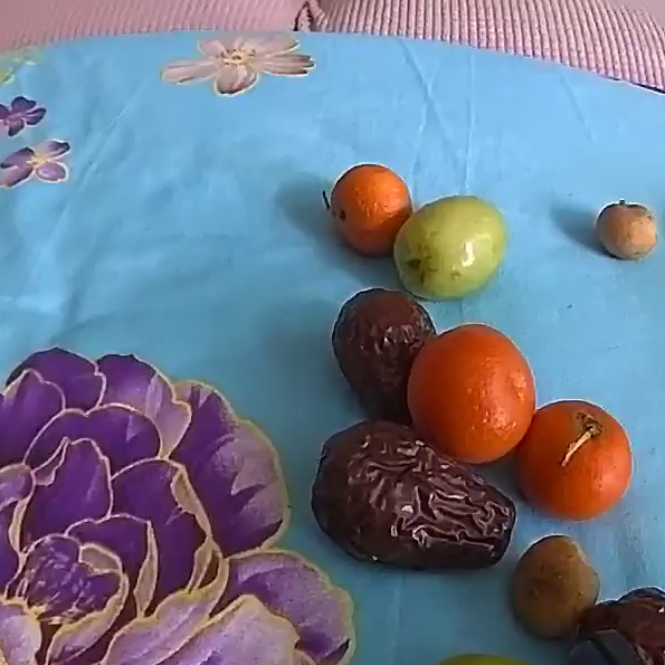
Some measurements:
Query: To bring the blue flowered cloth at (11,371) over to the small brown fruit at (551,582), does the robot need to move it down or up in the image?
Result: down
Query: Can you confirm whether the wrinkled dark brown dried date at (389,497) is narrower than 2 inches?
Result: yes
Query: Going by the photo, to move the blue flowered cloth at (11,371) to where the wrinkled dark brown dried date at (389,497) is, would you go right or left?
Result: right
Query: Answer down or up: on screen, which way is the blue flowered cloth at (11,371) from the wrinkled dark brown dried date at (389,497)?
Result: up
